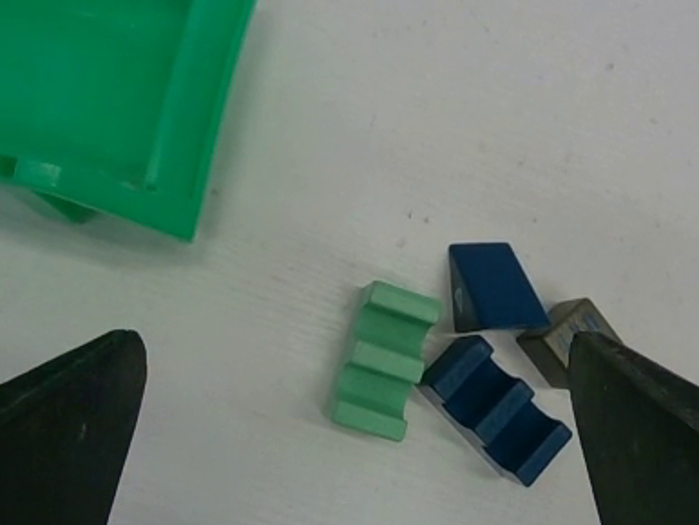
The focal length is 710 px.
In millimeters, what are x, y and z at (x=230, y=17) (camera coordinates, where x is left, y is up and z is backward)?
(48, 99, -287)

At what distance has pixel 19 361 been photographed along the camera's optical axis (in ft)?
0.954

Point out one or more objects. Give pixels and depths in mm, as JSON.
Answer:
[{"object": "dark blue stepped block", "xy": [498, 408], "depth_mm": 286}, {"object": "green plastic bin", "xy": [205, 96], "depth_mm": 279}, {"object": "blue wedge", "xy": [495, 286], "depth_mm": 299}, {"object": "light green stepped block", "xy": [386, 357], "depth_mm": 283}]

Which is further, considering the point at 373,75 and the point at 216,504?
the point at 373,75

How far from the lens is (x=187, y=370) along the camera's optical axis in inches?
11.80

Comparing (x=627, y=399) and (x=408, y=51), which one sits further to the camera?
(x=408, y=51)

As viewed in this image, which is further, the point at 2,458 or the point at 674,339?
the point at 674,339

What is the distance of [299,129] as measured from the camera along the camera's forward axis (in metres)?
0.321

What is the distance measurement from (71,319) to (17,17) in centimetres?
13.2

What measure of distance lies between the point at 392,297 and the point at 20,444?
19.5 cm

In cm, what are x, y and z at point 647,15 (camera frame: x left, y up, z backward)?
(-15.4, 12.8, -35.7)

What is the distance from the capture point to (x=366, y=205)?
32.1cm

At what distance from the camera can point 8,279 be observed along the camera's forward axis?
29.5 centimetres

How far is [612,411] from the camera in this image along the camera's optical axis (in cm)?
12.0

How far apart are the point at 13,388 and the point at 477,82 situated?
10.79 inches

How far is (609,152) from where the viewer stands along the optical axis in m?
0.342

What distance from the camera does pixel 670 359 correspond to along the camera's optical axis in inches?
13.08

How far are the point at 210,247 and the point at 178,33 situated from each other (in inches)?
3.78
